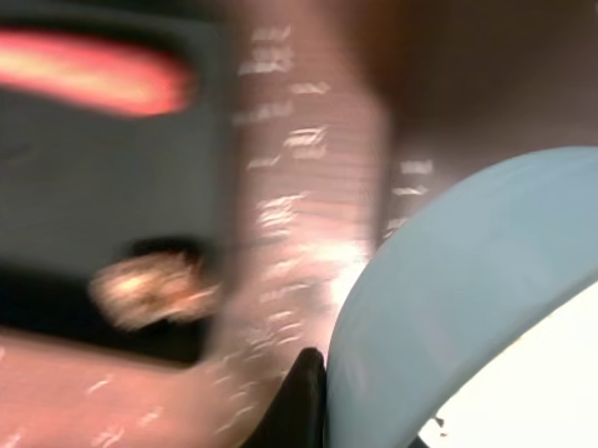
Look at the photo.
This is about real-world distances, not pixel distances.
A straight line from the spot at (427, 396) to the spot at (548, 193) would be 4.1 cm long.
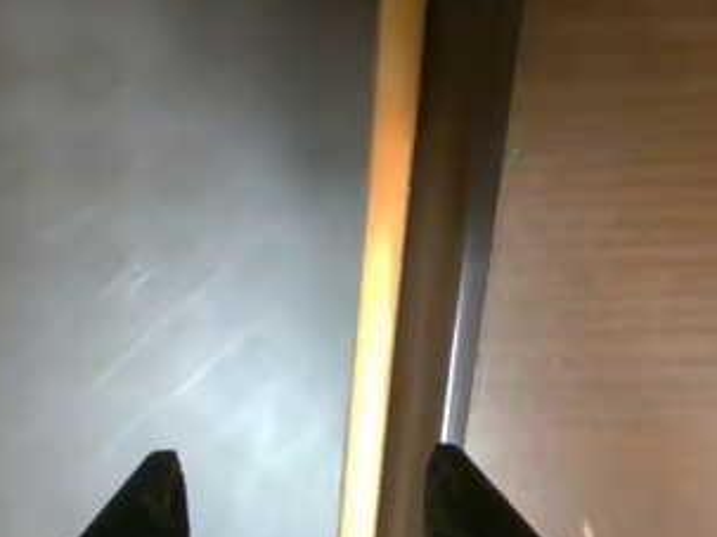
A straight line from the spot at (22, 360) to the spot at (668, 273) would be 13.0 cm long.
